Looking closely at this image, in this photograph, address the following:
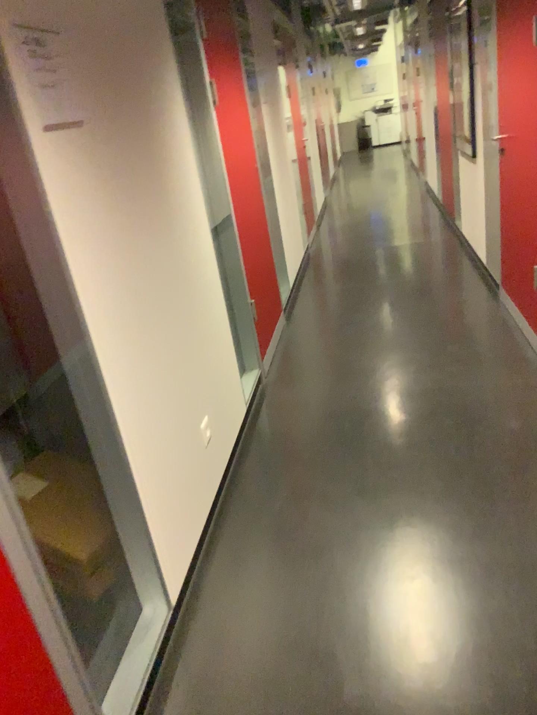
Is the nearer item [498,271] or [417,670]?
[417,670]

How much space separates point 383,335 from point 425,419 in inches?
43.0

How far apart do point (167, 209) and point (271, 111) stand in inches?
116

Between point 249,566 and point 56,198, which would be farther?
point 249,566

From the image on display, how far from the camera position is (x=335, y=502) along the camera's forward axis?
2303 mm

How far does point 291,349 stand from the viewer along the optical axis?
149 inches

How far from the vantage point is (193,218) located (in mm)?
2465

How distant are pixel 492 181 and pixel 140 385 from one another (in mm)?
3040

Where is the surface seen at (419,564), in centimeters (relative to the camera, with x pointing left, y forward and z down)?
(-50, 194, 70)

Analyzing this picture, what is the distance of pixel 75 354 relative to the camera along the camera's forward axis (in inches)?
59.1

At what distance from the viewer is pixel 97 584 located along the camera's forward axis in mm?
2035

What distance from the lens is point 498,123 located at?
344 cm

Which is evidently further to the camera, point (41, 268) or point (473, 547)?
point (473, 547)

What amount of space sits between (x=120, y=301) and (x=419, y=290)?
3158 mm

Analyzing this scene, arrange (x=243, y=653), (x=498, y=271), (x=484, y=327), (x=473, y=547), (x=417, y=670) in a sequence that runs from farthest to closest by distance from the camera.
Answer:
(x=498, y=271)
(x=484, y=327)
(x=473, y=547)
(x=243, y=653)
(x=417, y=670)

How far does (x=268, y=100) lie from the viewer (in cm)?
465

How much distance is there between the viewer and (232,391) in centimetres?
287

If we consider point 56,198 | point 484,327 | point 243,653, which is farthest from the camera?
point 484,327

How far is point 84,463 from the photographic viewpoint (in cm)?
239

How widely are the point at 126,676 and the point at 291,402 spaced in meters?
1.71

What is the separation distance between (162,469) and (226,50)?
2.64 metres

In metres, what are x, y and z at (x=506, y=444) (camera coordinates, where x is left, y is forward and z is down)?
(-0.99, 2.46, 0.39)

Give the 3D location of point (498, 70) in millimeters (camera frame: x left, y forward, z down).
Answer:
(-1262, 3252, -1533)
